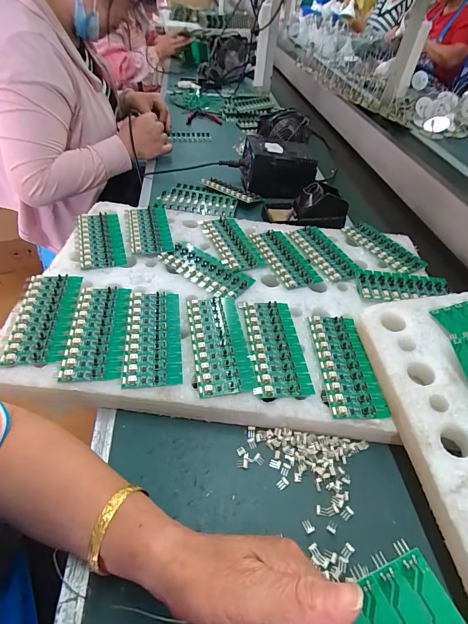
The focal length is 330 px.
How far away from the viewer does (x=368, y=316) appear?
40.4 centimetres

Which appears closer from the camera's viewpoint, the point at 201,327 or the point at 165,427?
the point at 165,427

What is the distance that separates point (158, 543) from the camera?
0.21 m

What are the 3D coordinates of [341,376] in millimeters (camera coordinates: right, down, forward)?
(121, 73, 375)

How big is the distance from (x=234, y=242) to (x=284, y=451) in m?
0.33

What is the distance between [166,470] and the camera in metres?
0.33

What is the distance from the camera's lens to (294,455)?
342 mm

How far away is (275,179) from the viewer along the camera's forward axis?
0.73m

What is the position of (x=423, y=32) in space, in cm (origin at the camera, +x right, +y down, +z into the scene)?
(66.8, -98.5, 117.0)

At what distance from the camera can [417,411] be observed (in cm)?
32.0

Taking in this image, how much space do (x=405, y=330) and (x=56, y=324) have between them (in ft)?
1.34

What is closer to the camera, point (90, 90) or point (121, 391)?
point (121, 391)

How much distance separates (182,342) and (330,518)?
23.2 cm

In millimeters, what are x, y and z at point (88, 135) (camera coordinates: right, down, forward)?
(-347, -422, 794)

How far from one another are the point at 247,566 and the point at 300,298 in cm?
33.2

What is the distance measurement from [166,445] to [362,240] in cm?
44.6

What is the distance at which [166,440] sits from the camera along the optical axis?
34.7 cm

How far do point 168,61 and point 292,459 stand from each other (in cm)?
196.5

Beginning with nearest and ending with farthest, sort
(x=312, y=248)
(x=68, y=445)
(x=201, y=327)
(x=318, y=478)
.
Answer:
(x=68, y=445) → (x=318, y=478) → (x=201, y=327) → (x=312, y=248)

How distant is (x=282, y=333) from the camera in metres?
0.41

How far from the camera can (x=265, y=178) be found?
735 mm

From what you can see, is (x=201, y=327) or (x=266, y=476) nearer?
(x=266, y=476)

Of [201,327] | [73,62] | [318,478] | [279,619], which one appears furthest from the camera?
[73,62]
